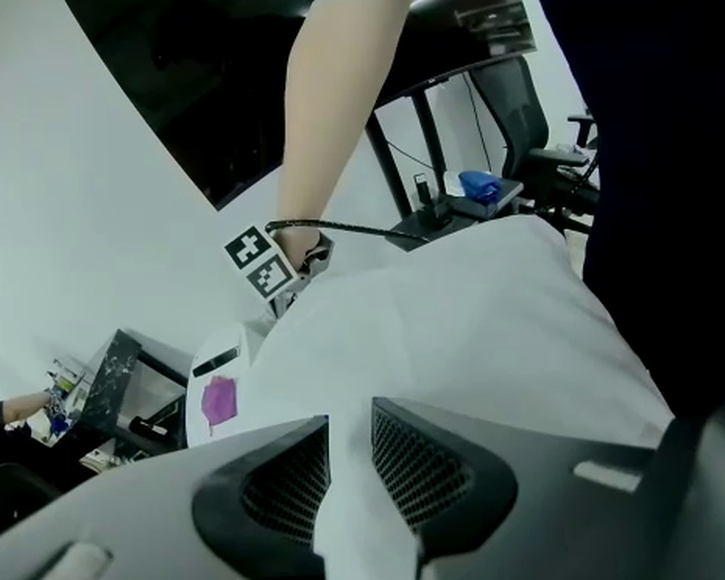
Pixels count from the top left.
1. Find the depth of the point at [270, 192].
84.4 cm.
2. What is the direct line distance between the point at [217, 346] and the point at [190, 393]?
24.2 cm.
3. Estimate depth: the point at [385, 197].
104.9 cm.
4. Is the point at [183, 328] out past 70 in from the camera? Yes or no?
No.
